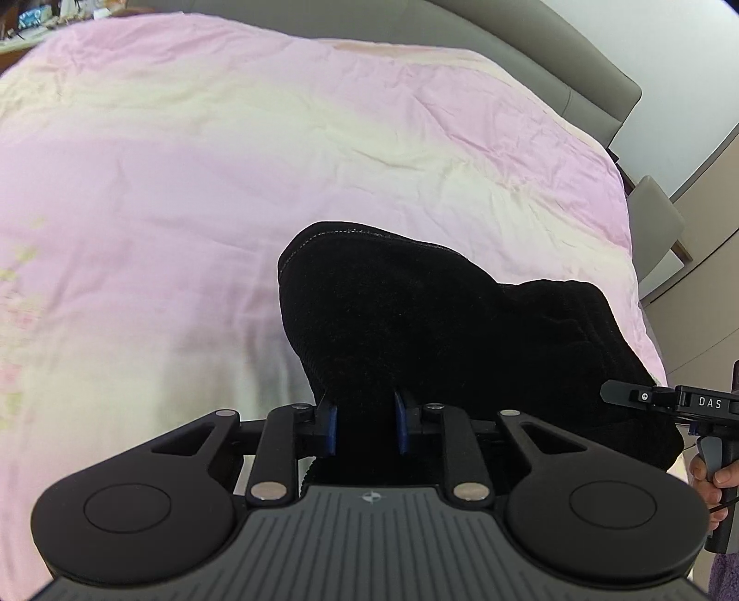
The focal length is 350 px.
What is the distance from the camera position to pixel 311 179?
15.11 inches

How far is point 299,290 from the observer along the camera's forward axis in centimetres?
16.0

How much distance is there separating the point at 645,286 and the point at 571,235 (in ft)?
3.802

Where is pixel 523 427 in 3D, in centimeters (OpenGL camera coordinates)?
(4.4, -3.3, -8.9)

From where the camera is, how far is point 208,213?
0.994 feet

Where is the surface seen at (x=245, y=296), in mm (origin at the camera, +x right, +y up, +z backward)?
(-110, 15, -287)

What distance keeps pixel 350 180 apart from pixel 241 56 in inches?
15.26

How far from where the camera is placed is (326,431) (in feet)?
0.330

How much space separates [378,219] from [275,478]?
0.350 m

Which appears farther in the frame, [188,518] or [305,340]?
[305,340]

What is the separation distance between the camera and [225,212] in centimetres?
31.2

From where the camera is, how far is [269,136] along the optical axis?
15.56 inches

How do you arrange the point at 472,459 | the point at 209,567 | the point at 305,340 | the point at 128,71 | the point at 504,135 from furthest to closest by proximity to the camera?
the point at 504,135 → the point at 128,71 → the point at 305,340 → the point at 472,459 → the point at 209,567

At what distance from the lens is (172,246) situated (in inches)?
10.80

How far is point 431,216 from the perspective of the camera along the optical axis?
16.69 inches

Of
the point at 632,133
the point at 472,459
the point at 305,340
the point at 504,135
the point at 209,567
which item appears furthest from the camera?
the point at 632,133

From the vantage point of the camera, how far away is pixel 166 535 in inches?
1.70

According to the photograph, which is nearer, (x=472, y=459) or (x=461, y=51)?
(x=472, y=459)

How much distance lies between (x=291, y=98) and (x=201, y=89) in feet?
0.483

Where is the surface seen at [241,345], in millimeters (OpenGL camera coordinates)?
(-107, -27, -270)

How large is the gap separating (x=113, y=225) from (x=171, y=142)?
14.2 centimetres

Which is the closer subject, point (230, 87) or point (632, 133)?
point (230, 87)

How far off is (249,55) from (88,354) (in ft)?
1.952
